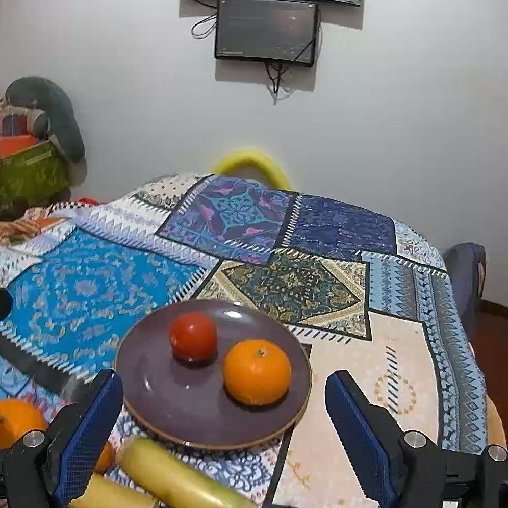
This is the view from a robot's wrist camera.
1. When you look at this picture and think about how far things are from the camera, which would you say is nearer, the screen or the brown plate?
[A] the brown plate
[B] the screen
A
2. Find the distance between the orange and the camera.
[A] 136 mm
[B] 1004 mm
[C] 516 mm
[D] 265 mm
D
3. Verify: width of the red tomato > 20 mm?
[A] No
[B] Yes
B
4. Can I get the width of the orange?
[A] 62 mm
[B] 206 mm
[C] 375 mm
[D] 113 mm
A
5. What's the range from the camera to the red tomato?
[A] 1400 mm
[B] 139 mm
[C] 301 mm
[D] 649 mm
C
